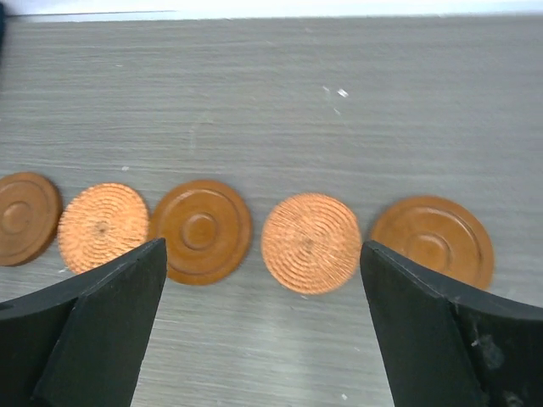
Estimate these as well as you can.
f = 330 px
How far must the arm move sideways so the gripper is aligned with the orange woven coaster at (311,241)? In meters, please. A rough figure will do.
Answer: Right 0.05 m
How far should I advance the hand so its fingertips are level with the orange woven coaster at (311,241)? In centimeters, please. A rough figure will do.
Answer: About 10 cm
